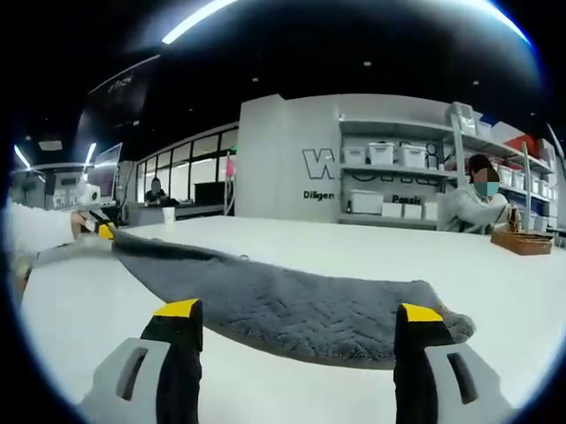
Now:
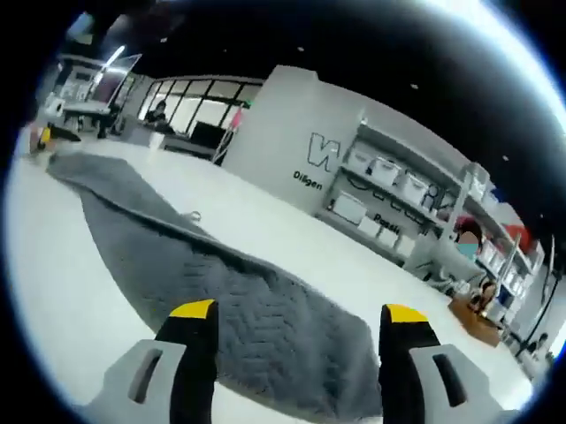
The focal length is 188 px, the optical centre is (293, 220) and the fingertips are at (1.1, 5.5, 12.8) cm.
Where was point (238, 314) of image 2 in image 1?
[313, 309]
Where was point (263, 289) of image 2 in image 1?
[323, 287]
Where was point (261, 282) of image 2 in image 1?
[320, 283]
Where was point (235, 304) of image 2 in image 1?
[308, 303]
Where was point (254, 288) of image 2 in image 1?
[317, 289]
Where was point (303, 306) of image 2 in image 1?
[362, 288]
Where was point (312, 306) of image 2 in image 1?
[369, 286]
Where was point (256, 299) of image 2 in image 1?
[321, 295]
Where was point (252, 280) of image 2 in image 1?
[313, 284]
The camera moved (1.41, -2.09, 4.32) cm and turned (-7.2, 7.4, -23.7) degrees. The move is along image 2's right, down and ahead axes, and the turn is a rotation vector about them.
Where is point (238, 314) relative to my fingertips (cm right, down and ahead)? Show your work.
In image 1: (313, 309)
Lens distortion: too large to triangulate
Depth by eye ≈ 16.3 cm
Right of the camera ≈ -5.4 cm
Down from the camera ≈ 9.3 cm
Offset = (right, down, depth) - fingertips = (-5.4, 9.3, 16.3) - (1.1, 5.5, 12.8) = (-6.5, 3.8, 3.5) cm
Would the fingertips close on that exact spot? no
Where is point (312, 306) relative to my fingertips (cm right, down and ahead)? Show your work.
In image 1: (369, 286)
Lens distortion: too large to triangulate
Depth by eye ≈ 21.3 cm
Right of the camera ≈ 2.4 cm
Down from the camera ≈ 10.5 cm
Offset = (right, down, depth) - fingertips = (2.4, 10.5, 21.3) - (1.1, 5.5, 12.8) = (1.3, 5.0, 8.5) cm
Would the fingertips close on that exact spot? no
